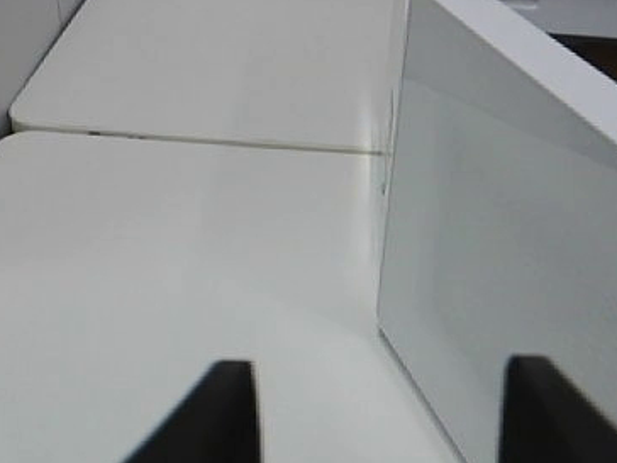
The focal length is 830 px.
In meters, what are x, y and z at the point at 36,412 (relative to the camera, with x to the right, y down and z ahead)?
(-0.148, 0.099, 0.482)

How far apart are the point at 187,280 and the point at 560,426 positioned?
48.8cm

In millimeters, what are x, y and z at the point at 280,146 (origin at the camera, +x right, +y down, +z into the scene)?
(-23, -71, 698)

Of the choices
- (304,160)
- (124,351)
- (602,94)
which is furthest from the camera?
(304,160)

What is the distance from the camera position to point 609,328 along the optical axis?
317mm

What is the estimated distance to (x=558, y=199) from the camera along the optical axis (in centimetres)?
32.9

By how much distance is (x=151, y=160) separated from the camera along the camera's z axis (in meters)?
0.68

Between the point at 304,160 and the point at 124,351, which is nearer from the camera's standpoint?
the point at 124,351

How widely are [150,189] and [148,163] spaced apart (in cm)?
3.4

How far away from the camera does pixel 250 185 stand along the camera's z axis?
2.146 feet

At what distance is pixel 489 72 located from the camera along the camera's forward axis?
351 millimetres

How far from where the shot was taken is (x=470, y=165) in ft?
1.26

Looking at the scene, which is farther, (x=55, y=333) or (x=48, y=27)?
(x=48, y=27)

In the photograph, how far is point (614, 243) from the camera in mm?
303

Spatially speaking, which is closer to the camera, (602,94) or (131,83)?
(602,94)

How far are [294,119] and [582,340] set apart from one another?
43.9cm

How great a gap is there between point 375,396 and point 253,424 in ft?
1.27

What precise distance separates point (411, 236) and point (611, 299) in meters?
0.16

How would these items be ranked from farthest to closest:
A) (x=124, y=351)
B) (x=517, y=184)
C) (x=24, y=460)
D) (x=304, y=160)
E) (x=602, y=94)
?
(x=304, y=160), (x=124, y=351), (x=24, y=460), (x=517, y=184), (x=602, y=94)

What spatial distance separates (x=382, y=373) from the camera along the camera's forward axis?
50.6 cm

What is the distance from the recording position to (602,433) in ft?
0.30

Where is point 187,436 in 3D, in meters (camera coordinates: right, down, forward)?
(-0.013, 0.023, 0.096)

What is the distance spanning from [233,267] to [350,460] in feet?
0.57
